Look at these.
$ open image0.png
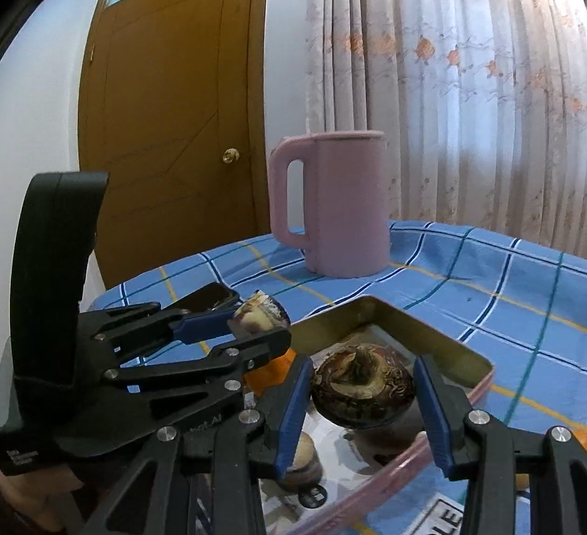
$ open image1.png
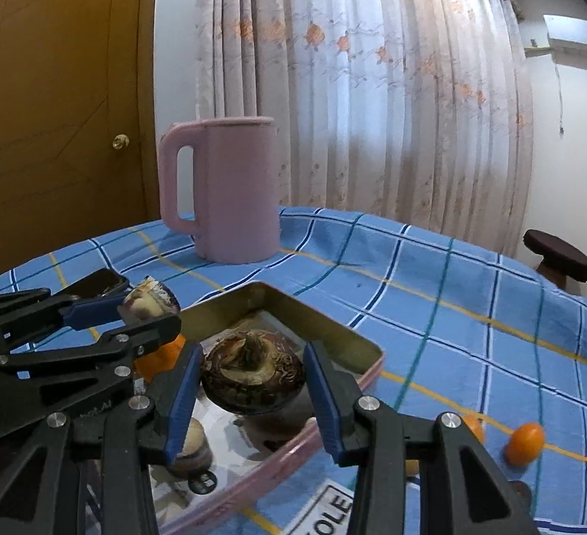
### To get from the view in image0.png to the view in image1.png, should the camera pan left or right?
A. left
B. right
B

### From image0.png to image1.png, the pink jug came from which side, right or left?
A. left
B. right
B

